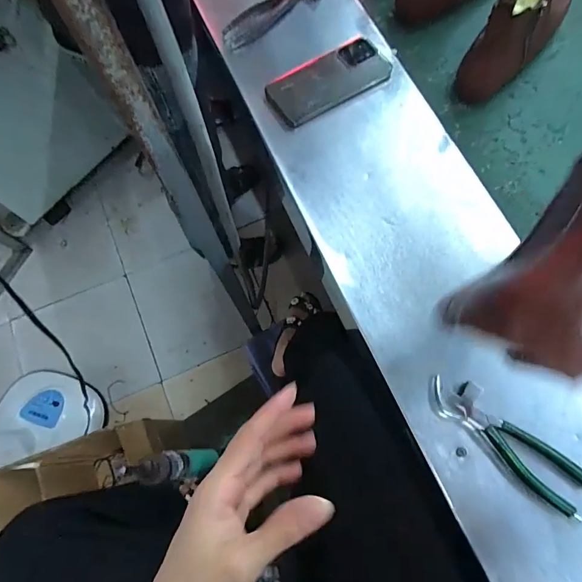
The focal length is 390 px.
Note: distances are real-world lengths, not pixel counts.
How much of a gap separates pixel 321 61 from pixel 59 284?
1.22m

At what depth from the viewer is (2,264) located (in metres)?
1.42

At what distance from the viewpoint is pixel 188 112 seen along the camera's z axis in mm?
383

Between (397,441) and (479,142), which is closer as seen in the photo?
(397,441)

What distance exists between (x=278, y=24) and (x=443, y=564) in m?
0.76

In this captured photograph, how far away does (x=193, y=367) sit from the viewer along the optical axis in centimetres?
124.9

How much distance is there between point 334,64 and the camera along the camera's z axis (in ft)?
1.88

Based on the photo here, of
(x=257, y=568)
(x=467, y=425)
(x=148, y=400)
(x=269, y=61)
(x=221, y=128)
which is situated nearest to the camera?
(x=257, y=568)

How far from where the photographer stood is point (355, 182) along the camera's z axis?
527mm

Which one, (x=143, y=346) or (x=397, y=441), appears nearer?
(x=397, y=441)

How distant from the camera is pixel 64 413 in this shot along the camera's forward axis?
1.17 m

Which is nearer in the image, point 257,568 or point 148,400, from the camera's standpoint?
point 257,568

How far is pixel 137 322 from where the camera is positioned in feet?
4.26

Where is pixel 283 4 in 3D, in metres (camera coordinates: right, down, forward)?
(-0.009, -0.435, 0.643)

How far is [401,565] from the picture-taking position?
1.120 ft

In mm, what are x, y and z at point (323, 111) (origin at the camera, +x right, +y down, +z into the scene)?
(47, -246, 564)

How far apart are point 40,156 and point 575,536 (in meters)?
1.54

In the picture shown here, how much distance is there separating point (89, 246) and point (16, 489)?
0.86m

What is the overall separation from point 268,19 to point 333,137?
0.24 meters

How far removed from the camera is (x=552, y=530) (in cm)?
35.0

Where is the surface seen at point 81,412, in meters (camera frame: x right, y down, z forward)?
(-0.630, 0.374, 1.182)

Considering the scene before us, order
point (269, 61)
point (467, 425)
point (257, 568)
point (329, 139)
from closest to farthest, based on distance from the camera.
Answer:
point (257, 568), point (467, 425), point (329, 139), point (269, 61)

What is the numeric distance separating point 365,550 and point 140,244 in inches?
51.13
